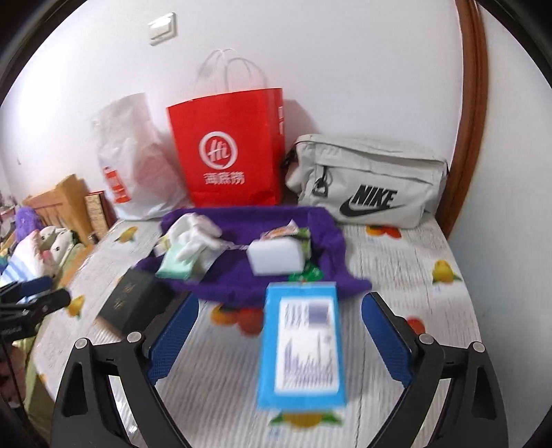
Who's closer to the camera, the point at column 360, row 295 or the point at column 355, row 189?
Answer:
The point at column 360, row 295.
Who's closer to the camera, the point at column 324, row 314 or the point at column 197, row 324?
Answer:
The point at column 324, row 314.
Who's closer to the camera, the point at column 169, row 252 or the point at column 233, row 174?
Answer:
The point at column 169, row 252.
The point at column 360, row 295 and the point at column 355, row 189: distance (centimetres)?
Answer:
20.0 centimeters.
From the camera's point of view, is the point at column 211, row 78 more than 90 centimeters away? Answer yes or no.
Answer:
No.
What's the straight distance from the point at column 169, row 252 over to the point at column 324, row 314 (centimetres)?
Answer:
27.4 centimeters.
